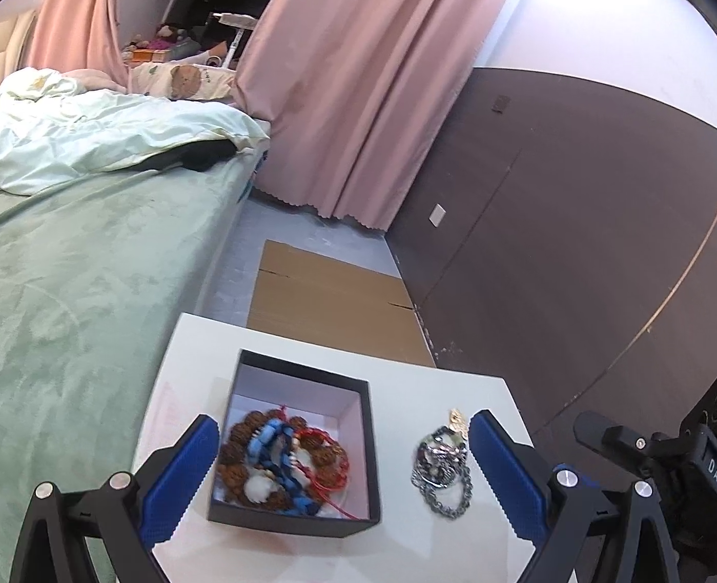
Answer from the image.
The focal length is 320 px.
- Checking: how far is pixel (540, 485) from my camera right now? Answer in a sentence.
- From the viewpoint of this photo, pixel (540, 485) is 0.061m away.
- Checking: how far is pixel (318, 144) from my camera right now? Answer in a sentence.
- From the viewpoint of this photo, pixel (318, 144) is 1.435m away.
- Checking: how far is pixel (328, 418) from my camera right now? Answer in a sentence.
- From the viewpoint of this photo, pixel (328, 418) is 0.266m away.
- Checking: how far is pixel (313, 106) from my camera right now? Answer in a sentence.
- From the viewpoint of this photo, pixel (313, 106) is 1.337m away.
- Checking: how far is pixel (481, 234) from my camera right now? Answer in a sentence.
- From the viewpoint of this photo, pixel (481, 234) is 1.095m away.
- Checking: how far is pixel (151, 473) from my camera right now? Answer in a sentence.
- From the viewpoint of this photo, pixel (151, 473) is 0.060m away.
